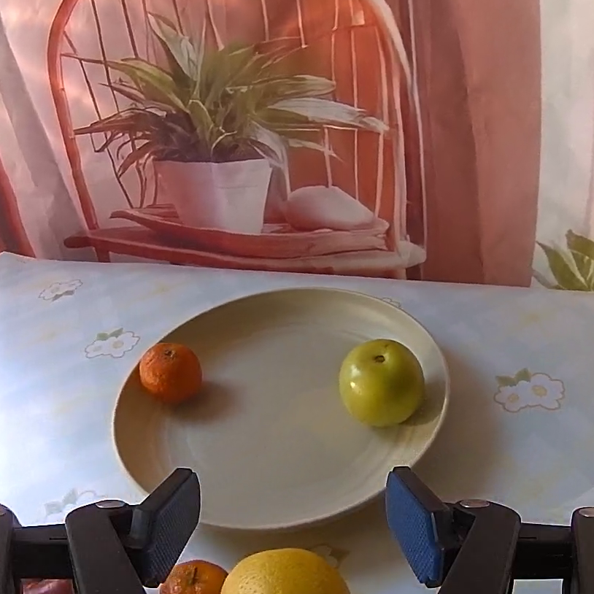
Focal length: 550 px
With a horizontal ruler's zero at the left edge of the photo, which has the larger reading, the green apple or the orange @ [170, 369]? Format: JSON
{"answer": "the green apple"}
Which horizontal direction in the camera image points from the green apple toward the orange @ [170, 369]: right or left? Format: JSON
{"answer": "left"}
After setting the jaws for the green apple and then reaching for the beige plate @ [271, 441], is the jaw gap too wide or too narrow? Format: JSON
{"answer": "too narrow"}
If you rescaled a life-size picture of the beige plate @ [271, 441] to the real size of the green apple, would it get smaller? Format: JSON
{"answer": "yes"}
